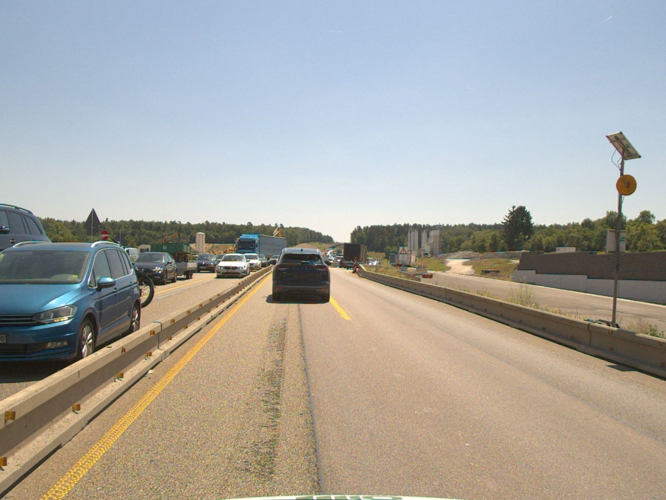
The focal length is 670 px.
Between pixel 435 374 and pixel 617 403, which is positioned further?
pixel 435 374

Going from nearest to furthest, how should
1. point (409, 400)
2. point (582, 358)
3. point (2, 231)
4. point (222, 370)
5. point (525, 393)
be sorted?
point (409, 400), point (525, 393), point (222, 370), point (582, 358), point (2, 231)

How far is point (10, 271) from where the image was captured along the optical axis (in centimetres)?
956

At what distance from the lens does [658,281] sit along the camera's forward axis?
71841 mm

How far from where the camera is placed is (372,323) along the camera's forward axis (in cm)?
1490

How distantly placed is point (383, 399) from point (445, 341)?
528cm

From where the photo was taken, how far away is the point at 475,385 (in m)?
8.07

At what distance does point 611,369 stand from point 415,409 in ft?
15.0

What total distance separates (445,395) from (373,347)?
364 centimetres

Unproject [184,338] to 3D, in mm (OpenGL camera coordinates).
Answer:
(-2461, -1399, -11060)

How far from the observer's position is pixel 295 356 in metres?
9.83

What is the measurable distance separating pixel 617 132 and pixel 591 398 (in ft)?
19.6

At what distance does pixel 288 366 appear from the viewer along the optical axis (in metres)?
8.95

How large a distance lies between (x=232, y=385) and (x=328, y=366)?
1.74 metres

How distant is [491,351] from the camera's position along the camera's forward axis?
11.3 metres

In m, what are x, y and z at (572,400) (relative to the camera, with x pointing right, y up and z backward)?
(2.61, -1.56, -7.40)

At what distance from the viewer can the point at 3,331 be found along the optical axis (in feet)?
27.6

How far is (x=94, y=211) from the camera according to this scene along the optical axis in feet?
126

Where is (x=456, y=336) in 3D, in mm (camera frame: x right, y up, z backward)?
(2394, -1594, -13097)

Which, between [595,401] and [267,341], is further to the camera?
[267,341]

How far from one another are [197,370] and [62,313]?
6.33 ft

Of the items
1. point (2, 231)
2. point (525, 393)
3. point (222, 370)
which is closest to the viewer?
point (525, 393)

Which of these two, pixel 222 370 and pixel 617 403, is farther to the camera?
pixel 222 370
